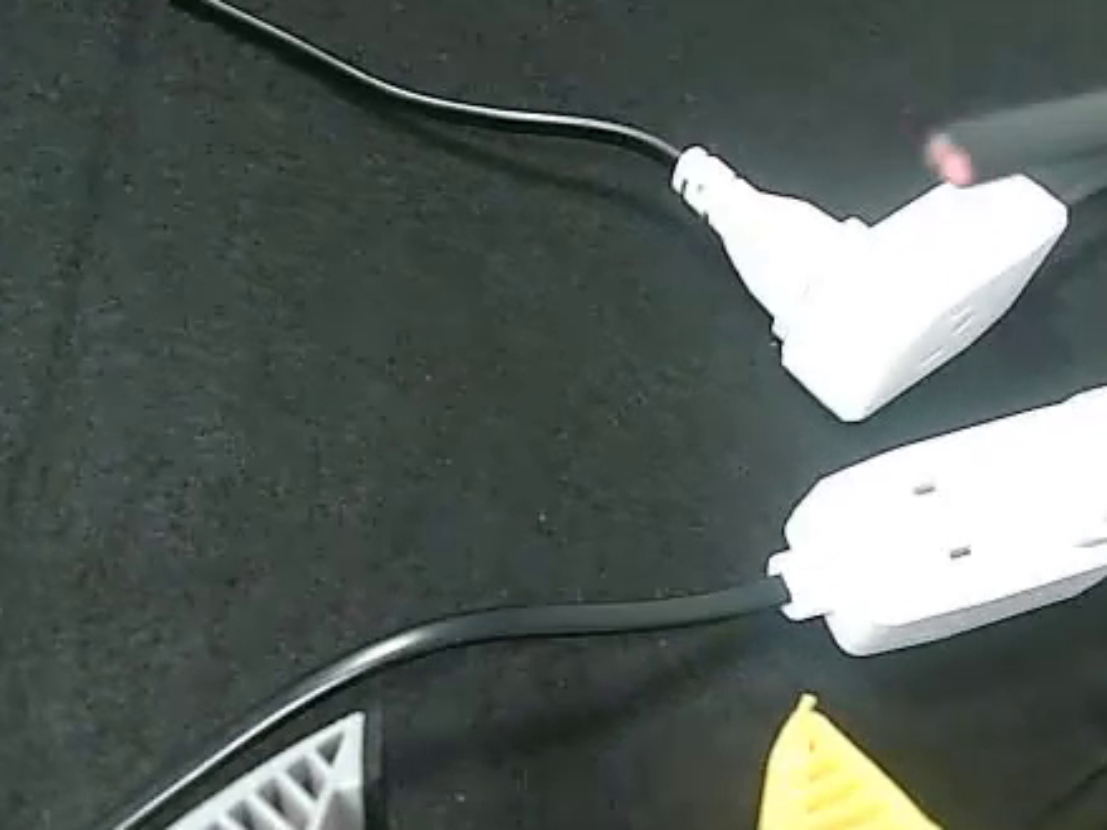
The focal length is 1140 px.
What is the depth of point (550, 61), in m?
0.256
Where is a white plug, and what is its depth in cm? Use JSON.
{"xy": [974, 526], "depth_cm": 18.4}
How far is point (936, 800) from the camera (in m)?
0.186
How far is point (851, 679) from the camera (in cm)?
19.4
